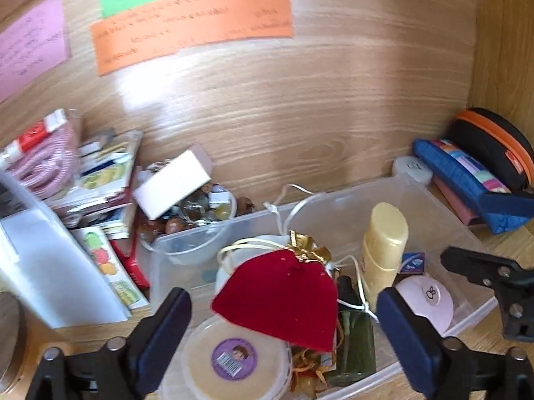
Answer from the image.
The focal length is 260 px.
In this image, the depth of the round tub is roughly 13 cm.
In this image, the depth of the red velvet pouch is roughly 15 cm.
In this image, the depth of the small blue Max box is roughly 23 cm.
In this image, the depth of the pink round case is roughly 17 cm.
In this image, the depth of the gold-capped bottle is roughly 15 cm.
